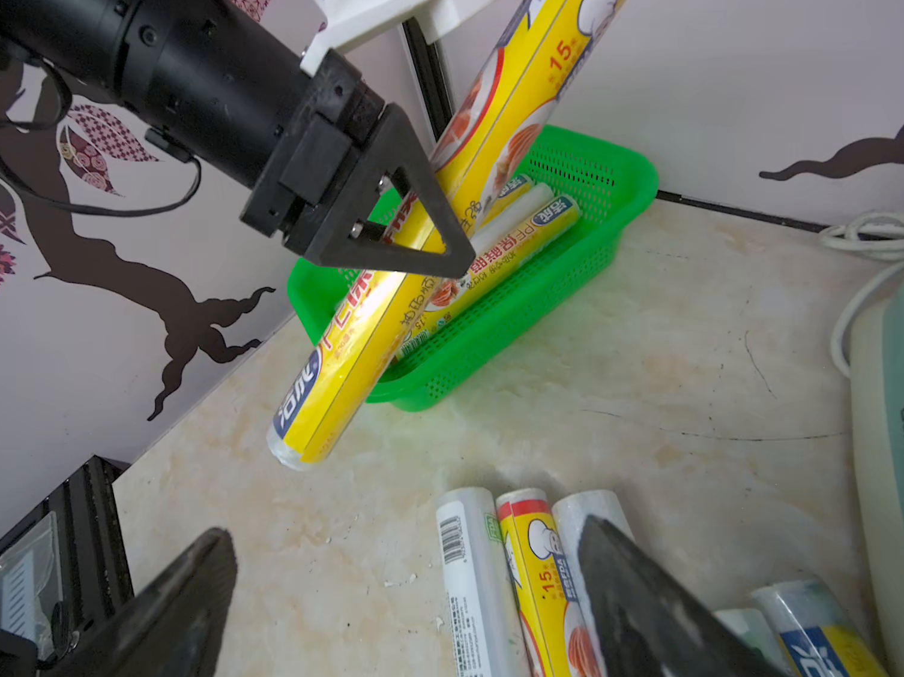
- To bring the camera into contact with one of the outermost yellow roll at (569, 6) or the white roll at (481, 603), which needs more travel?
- the white roll
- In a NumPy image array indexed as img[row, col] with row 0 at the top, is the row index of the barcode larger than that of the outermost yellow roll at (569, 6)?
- yes
